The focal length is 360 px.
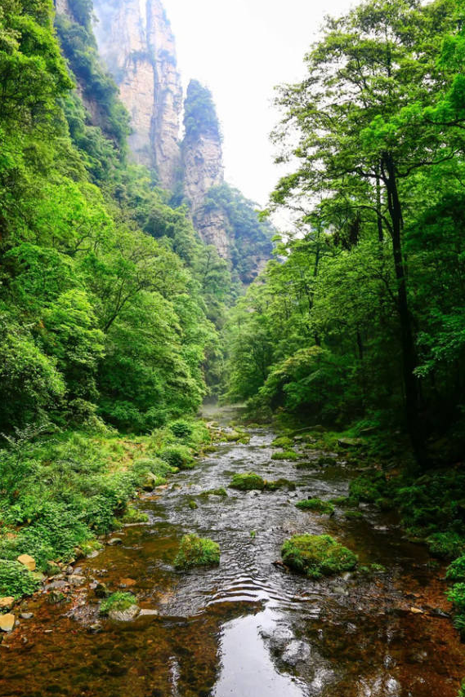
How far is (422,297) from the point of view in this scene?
33.7ft

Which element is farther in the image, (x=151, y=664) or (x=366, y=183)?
(x=366, y=183)

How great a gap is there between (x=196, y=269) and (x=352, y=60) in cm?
4278

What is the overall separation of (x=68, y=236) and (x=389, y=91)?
38.5 ft

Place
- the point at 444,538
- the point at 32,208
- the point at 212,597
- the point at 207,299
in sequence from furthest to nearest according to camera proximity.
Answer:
the point at 207,299 > the point at 32,208 > the point at 444,538 > the point at 212,597

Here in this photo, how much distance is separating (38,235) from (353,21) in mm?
12140

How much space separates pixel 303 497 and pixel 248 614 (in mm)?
4937

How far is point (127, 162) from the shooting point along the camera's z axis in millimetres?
56737

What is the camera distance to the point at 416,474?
963 cm

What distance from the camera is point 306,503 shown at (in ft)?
28.3

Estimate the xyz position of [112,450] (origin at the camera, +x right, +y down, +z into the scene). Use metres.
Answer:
(-4.01, 3.41, 12.04)

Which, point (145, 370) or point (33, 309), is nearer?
point (33, 309)

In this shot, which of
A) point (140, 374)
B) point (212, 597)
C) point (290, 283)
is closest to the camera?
point (212, 597)

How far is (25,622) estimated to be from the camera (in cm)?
448

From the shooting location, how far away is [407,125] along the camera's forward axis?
787cm

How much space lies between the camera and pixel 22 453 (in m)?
7.40

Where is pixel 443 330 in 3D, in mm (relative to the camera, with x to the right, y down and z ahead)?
(5344, -476, 9134)

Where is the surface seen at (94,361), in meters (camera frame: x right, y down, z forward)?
(-4.88, 0.43, 12.66)

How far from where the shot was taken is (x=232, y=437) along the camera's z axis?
65.6 feet

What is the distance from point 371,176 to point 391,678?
1109cm

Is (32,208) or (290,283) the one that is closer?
(32,208)

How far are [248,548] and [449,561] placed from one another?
3280 mm

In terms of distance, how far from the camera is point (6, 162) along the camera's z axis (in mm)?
10260
